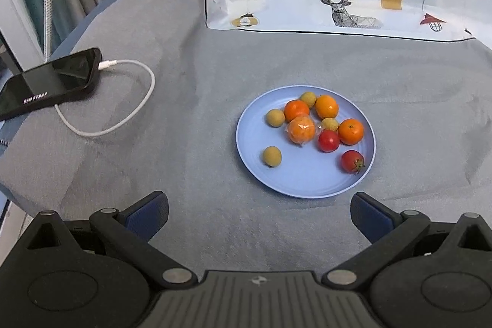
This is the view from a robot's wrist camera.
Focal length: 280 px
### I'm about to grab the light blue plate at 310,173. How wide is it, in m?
Best guess: 0.195 meters.

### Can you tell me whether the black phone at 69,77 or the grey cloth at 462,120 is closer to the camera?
Closer: the black phone

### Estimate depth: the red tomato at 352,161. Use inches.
It's roughly 13.8 inches from the lens.

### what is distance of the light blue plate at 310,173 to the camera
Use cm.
Looks like 36.6 centimeters.

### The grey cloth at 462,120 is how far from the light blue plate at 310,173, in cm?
Straight line: 30.9 centimeters.

